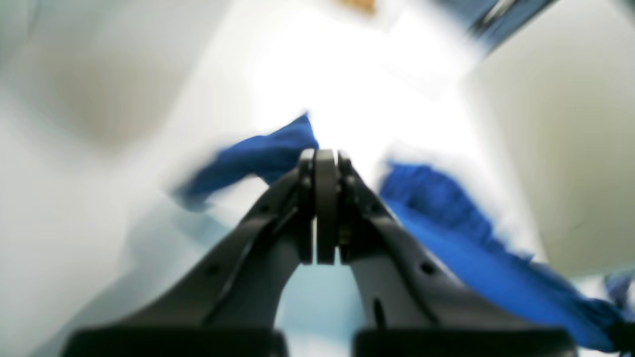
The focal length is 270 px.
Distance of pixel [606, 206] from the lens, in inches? 19.7 in
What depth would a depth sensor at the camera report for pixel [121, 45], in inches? 12.2 in
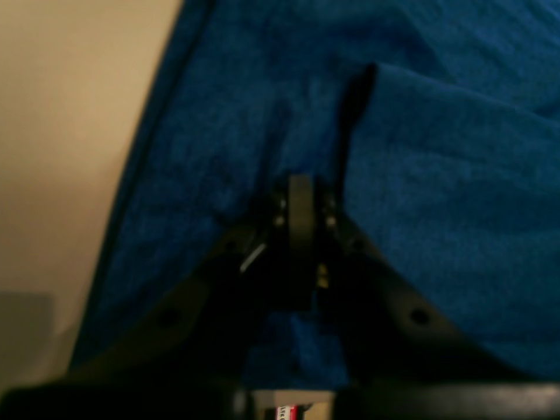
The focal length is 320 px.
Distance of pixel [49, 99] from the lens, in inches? 3.6 in
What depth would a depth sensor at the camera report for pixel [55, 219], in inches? 3.7 in
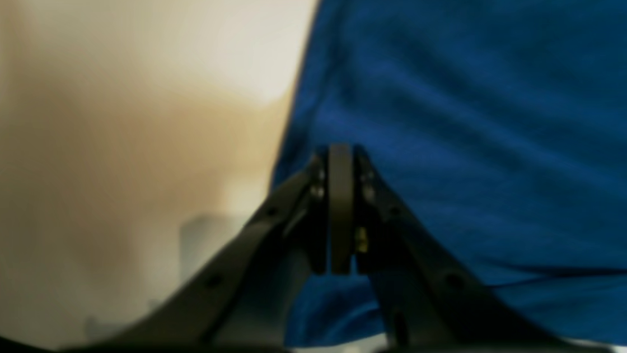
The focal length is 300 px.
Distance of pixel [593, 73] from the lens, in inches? 5.1 in
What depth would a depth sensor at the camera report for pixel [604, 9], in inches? 4.9 in
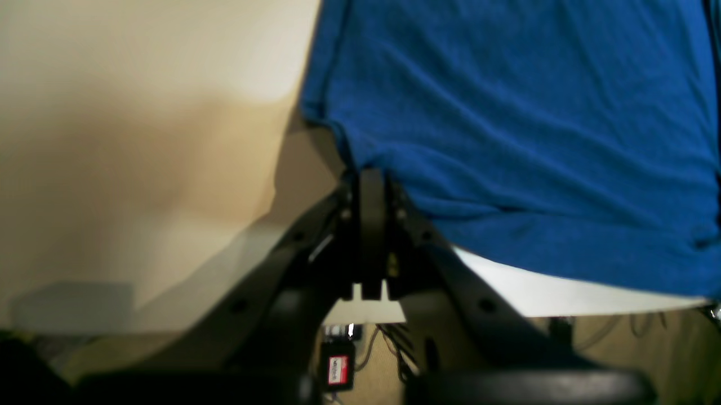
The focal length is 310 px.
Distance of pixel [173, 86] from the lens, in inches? 5.4 in
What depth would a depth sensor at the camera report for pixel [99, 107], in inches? 5.1 in
